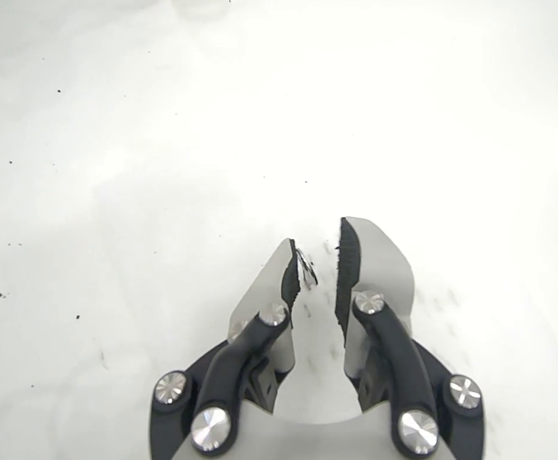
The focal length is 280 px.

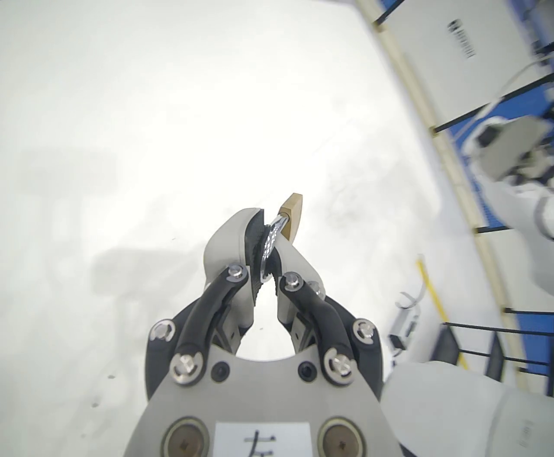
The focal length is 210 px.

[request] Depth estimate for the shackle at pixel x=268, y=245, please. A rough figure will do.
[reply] approx. 11 centimetres
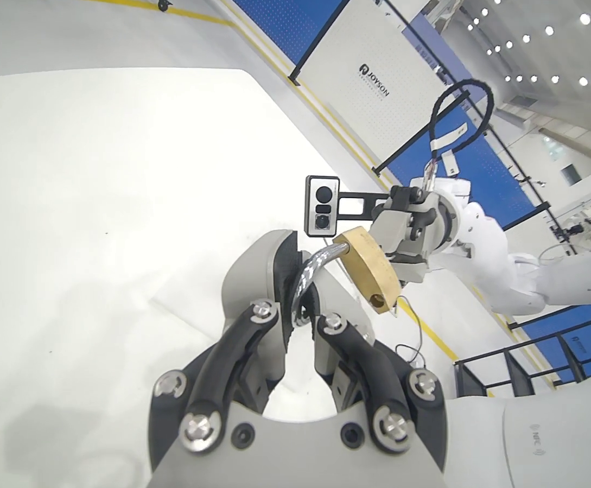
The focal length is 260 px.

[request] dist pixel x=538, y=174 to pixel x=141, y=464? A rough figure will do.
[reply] approx. 640 centimetres
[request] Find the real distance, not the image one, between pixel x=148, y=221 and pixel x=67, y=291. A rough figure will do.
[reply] approx. 11 centimetres
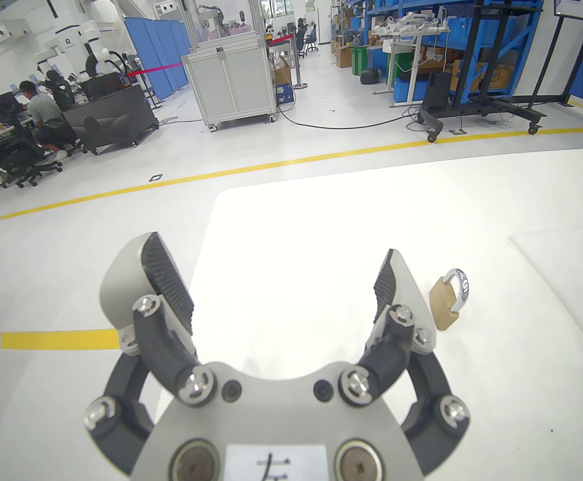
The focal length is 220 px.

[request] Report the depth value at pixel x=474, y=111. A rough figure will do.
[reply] approx. 186 centimetres
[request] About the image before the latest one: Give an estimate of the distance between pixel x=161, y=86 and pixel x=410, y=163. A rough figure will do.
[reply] approx. 301 centimetres
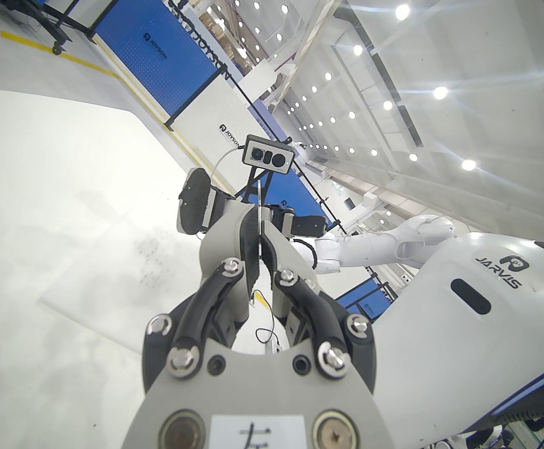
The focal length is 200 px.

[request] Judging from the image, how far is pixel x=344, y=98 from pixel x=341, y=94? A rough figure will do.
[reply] approx. 16 centimetres
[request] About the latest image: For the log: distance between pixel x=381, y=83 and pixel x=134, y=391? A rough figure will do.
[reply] approx. 756 centimetres
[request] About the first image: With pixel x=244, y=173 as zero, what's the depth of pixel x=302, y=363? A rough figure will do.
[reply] approx. -3 centimetres
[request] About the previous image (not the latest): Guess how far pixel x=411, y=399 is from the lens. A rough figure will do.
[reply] approx. 17 centimetres
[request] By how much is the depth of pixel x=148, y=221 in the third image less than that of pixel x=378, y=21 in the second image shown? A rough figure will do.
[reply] 183 centimetres
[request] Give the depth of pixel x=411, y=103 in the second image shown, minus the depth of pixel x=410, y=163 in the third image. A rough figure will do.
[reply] -72 centimetres
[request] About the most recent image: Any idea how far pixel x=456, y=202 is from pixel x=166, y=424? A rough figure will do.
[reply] approx. 791 centimetres
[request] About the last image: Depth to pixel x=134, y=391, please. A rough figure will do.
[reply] approx. 21 centimetres
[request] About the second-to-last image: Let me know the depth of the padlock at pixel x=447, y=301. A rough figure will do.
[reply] approx. 20 centimetres
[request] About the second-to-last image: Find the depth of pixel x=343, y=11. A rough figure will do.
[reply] approx. 498 centimetres
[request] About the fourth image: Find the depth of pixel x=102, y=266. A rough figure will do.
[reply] approx. 136 centimetres
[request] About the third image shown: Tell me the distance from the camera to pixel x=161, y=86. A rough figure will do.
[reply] approx. 43 centimetres
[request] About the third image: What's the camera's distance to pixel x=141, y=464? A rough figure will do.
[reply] approx. 19 centimetres
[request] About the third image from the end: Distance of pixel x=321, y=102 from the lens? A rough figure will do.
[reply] approx. 300 centimetres
